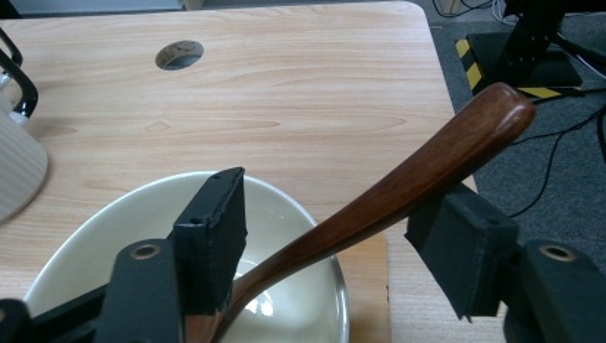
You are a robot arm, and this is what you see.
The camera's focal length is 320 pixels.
**Which is the closer of the two, the point at (449, 254) or the white bowl at (84, 236)?**
point at (449, 254)

**Is the point at (373, 98) or is the point at (22, 44) the farther one from the camera?**
point at (22, 44)

**how far is it the white bowl at (84, 236) to the point at (542, 219)
Measure in metres. Number only.**
0.994

**How far does the point at (542, 219) lie from the point of view of this shot (metres)? Number only.**
0.823

**How far from the camera would you say the point at (383, 246) is (metres)? Number only.**
0.187

**nearer the camera? the point at (210, 307) or the point at (380, 317)**
point at (210, 307)

**What is the distance between the point at (449, 254) and the point at (22, 44), measured point to point (metres)? Number only.**
0.482

